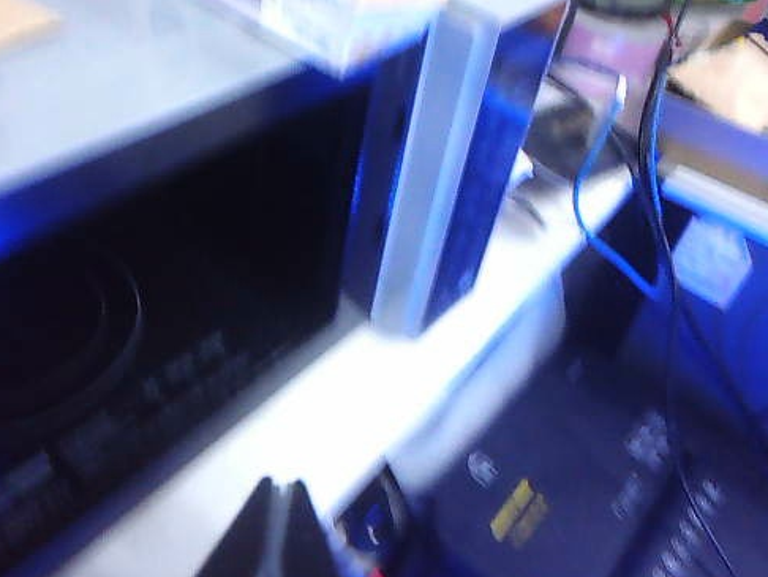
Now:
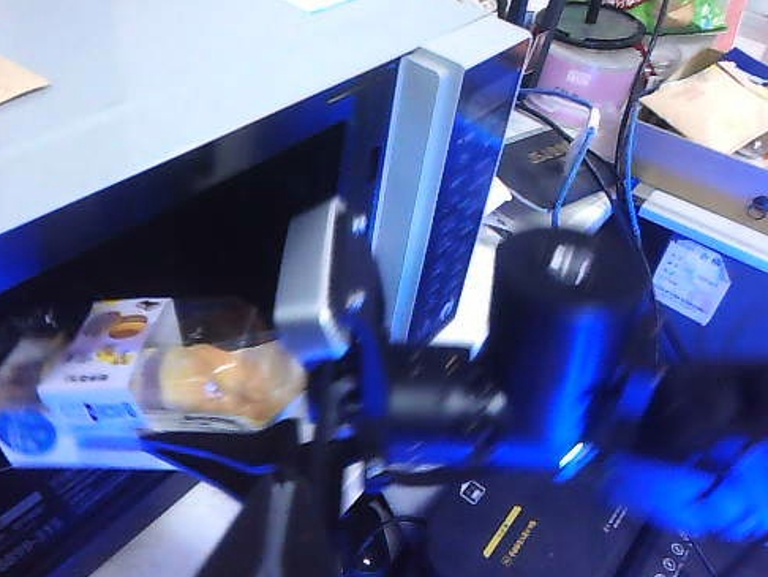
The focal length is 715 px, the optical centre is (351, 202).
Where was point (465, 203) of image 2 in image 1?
[491, 170]
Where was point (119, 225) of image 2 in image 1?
[136, 179]
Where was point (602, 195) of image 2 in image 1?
[625, 168]
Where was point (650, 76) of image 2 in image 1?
[676, 47]
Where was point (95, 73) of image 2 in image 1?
[111, 16]
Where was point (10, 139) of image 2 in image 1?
[20, 83]
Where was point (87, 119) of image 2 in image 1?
[103, 64]
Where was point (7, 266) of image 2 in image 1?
[16, 218]
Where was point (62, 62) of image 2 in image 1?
[76, 3]
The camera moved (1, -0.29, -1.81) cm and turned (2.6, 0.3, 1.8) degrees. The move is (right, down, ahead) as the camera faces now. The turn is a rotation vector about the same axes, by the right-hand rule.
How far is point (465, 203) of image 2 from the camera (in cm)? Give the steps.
Match in image 1: (491, 170)
Lens distortion: small
Without the rotation = (491, 170) rotated by (-2.6, -0.3, -1.8) degrees = (486, 198)
Shift in x = 486 - 465 = 21 px
Pixels from centre = 486 - 351 = 135 px
Depth = (focal length * move right - pixels from centre * move ahead) / shift = (715 * 1 - 135 * (-1.81)) / 21 = (715 - (-244.35)) / 21 = 959.35 / 21 = 45.7 cm
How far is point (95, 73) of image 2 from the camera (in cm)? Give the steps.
Match in image 1: (111, 16)
Lens distortion: small
Without the rotation = (111, 16) rotated by (-2.6, -0.3, -1.8) degrees = (104, 58)
Shift in y = 58 - 73 = -15 px
Pixels from centre = 58 - 202 = -144 px
Depth = (focal length * move down - pixels from centre * move ahead) / shift = (715 * (-0.29) - (-144) * (-1.81)) / (-15) = (-207.35 - 260.64) / (-15) = -467.99 / (-15) = 31.2 cm
